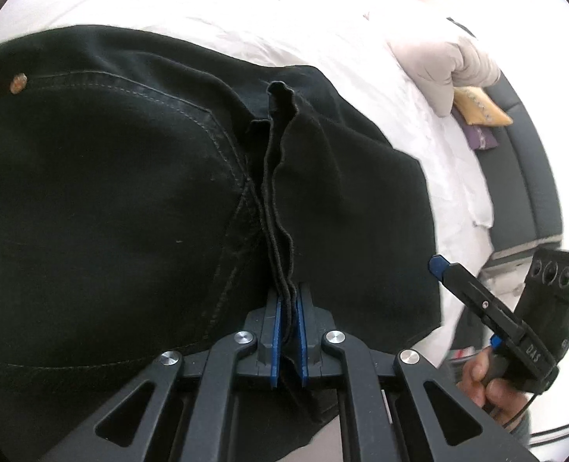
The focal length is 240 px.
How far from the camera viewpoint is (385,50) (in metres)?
0.697

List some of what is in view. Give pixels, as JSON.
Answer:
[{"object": "yellow cushion", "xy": [480, 102]}]

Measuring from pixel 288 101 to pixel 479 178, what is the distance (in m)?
1.404

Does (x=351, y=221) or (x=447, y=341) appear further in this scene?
(x=447, y=341)

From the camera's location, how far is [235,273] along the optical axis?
0.122 metres

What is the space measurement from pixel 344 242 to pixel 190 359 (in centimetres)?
13.3

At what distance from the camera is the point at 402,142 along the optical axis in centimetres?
39.8

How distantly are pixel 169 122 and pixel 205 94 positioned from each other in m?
0.041

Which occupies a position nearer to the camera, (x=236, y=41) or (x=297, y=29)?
(x=236, y=41)

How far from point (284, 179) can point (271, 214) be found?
0.024m

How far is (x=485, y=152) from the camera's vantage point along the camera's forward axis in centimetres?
110.5

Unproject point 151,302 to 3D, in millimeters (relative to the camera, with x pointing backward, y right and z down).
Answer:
(-91, -60, 32)

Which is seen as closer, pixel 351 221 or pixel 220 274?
pixel 220 274

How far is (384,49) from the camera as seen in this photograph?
0.689m

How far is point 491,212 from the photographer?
41.01 inches

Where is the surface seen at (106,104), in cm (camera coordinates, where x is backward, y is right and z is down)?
(-8.5, -9.3, -6.5)

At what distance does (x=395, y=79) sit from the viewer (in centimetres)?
57.5

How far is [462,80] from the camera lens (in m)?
0.773
